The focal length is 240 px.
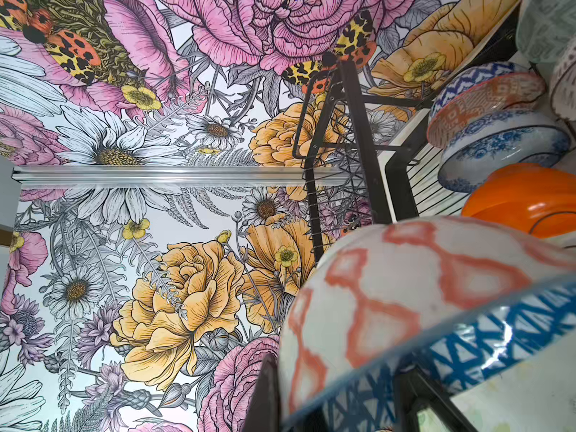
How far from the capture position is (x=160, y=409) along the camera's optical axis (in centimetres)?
54.2

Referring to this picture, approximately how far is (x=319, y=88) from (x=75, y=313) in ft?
2.396

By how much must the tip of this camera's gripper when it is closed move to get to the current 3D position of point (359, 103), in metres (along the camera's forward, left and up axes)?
(0.170, -0.076, 0.165)

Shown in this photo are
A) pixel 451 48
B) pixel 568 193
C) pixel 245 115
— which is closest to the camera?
pixel 568 193

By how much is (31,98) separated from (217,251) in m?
0.454

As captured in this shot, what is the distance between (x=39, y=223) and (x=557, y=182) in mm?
959

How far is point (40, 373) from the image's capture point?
525 millimetres

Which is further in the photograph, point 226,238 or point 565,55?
point 226,238

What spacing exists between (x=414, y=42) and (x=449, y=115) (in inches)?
6.84

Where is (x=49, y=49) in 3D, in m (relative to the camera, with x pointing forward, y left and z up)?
(0.361, 0.352, 0.228)

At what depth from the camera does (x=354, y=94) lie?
26.7 centimetres

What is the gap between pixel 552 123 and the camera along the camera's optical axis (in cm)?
24.2

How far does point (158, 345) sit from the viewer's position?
0.578 m

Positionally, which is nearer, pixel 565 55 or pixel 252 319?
pixel 565 55

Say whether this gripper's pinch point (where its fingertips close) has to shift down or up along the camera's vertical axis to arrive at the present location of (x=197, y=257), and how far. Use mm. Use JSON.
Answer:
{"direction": "down", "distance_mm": 53}

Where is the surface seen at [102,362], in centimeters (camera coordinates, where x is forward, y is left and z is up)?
(54.9, 43.6, -32.1)

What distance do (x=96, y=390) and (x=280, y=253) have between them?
52.2cm

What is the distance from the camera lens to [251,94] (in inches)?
18.41

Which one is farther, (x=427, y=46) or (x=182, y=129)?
(x=182, y=129)

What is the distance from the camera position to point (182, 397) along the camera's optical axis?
0.555 meters

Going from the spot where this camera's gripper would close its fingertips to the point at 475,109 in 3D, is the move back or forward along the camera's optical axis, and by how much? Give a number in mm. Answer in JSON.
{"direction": "forward", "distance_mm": 185}

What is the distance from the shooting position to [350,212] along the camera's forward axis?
764 millimetres

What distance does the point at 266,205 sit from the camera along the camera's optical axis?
2.375 ft

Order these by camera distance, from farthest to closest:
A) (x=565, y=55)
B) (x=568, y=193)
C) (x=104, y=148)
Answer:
(x=104, y=148) > (x=568, y=193) > (x=565, y=55)

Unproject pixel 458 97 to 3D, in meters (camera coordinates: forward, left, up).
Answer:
(0.287, -0.196, 0.127)

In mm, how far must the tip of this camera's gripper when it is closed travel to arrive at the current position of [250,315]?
580

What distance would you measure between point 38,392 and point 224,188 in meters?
0.608
